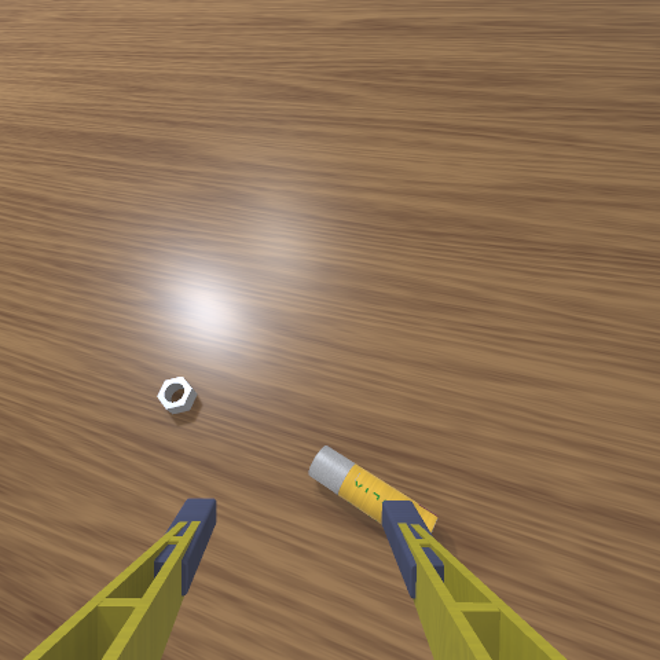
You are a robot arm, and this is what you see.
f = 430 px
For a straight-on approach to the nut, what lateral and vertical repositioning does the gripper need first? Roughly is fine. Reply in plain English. In the wrist camera view, aligning the jaws with the nut takes a move of 82 mm left and 21 mm up.
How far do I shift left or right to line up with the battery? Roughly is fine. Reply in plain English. The lateral shift required before the jaws line up with the battery is 30 mm right.
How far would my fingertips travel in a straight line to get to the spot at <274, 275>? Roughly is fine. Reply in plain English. Measured at the fingertips, my distance to the spot at <274, 275> is 193 mm.
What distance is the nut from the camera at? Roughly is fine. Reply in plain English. From the viewpoint of this photo, the nut is 272 mm away.
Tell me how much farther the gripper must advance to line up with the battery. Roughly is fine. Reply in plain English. To be level with the battery, the gripper must still advance 67 mm.
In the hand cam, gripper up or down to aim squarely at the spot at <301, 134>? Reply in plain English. Going by the hand-eye camera, the hand must shift toward the spot at <301, 134> up.
